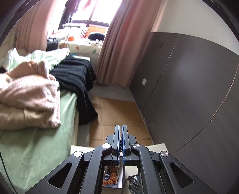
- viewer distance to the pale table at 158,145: 397 millimetres
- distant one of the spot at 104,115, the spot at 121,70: the spot at 121,70
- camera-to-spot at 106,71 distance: 1422 millimetres
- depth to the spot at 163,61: 930 millimetres
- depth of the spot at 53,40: 1056 millimetres
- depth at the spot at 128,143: 86 millimetres
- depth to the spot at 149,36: 1153 millimetres
